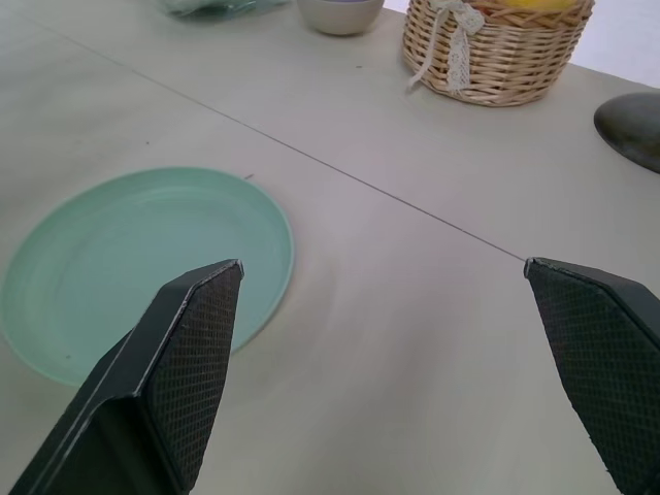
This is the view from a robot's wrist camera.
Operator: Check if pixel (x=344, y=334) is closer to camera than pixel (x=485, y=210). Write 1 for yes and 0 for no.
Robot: 1
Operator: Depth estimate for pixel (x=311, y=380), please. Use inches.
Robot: about 9.5 inches
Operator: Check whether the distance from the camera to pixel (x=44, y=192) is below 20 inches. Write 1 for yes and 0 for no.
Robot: 1
